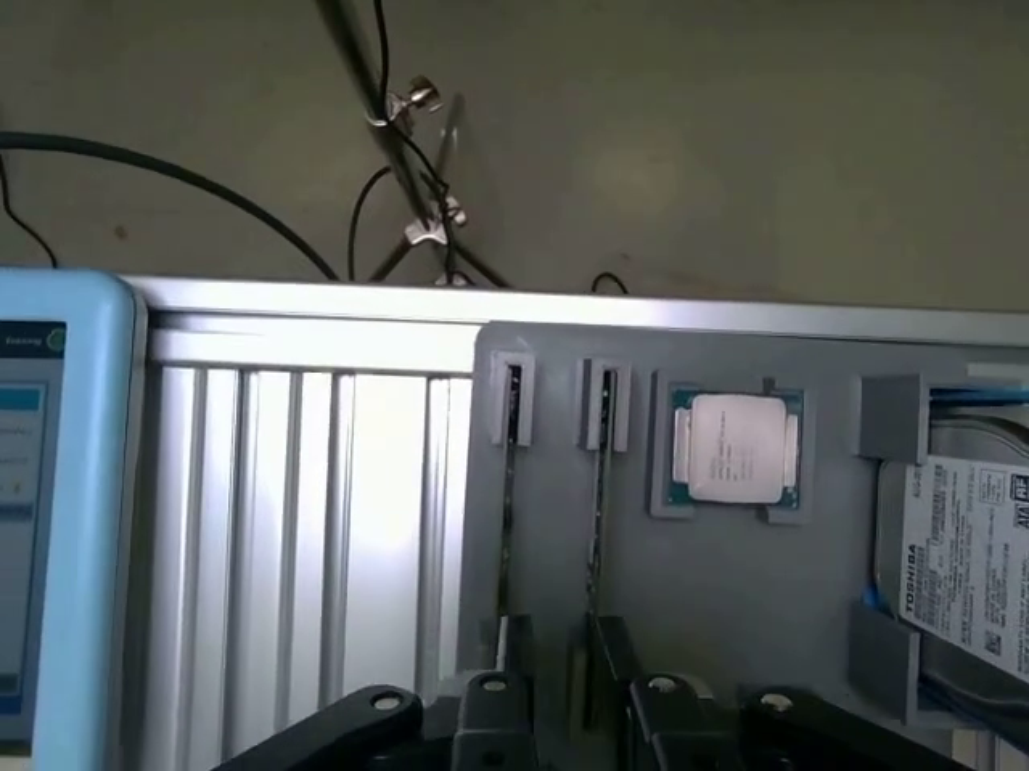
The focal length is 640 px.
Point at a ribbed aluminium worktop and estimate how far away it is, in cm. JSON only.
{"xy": [323, 514], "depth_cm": 26.5}
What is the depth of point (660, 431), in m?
0.25
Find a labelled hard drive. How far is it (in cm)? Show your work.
Position in the image: (965, 562)
Edge pixels: (951, 412), (951, 707)
Size in pixels = 707 - 412 = 295 px
Physical size: about 10.0 cm
Depth = focal length * physical size / size in pixels = 640 * 10.0 / 295 = 21.7 cm
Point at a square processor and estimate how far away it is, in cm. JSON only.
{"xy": [735, 452], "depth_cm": 24.7}
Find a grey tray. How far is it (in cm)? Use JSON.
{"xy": [804, 644], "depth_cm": 25.9}
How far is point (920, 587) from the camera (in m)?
0.23
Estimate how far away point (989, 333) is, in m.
0.27
